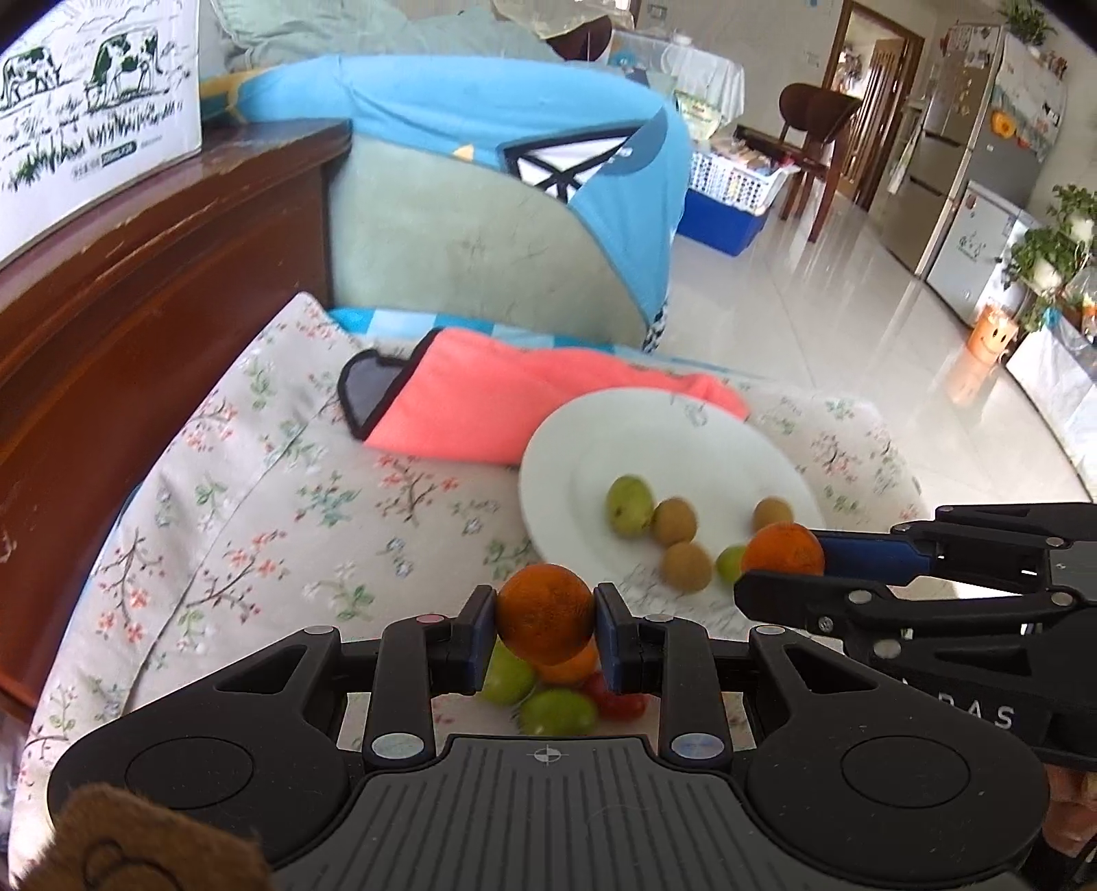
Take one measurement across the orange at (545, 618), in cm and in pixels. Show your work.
True span ≈ 2.9 cm
Edges: (545, 564), (545, 665)
Span in the image = 665 - 564 = 101 px
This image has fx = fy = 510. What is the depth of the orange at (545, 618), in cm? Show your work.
Distance from the camera = focal length * true span / span in the image = 510 * 2.9 / 101 = 14.6 cm
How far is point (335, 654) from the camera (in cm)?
9.1
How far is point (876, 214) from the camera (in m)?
2.919
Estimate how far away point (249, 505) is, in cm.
27.7
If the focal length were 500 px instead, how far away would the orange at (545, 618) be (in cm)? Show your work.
Distance from the camera = focal length * true span / span in the image = 500 * 2.9 / 101 = 14.4 cm
